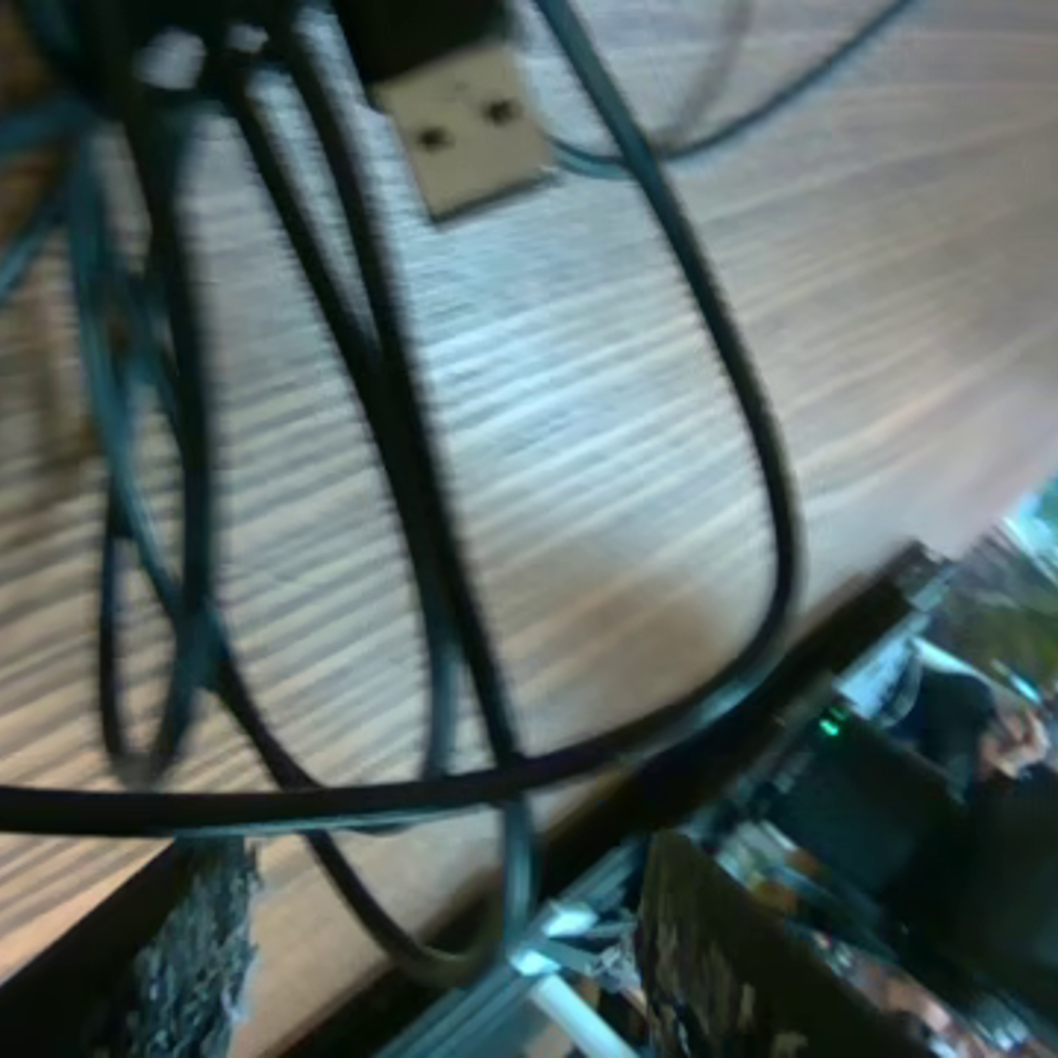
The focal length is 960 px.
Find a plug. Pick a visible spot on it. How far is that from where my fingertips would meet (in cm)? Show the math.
Where the fingertips would meet: pixel (448, 870), depth ≈ 9.5 cm
Plug: pixel (433, 54), depth ≈ 8.0 cm
Forward = object depth − fingertip depth = 8.0 − 9.5 = -1.5 cm
Right of the fingertips ≈ -0.1 cm
Down from the fingertips ≈ -7.4 cm
Total distance = √(forward² + right² + down²) = √((-1.5)² + (-0.1)² + (-7.4)²) = 7.6 cm
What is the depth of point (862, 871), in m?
0.376
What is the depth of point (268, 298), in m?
0.147
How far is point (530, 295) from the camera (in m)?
0.188
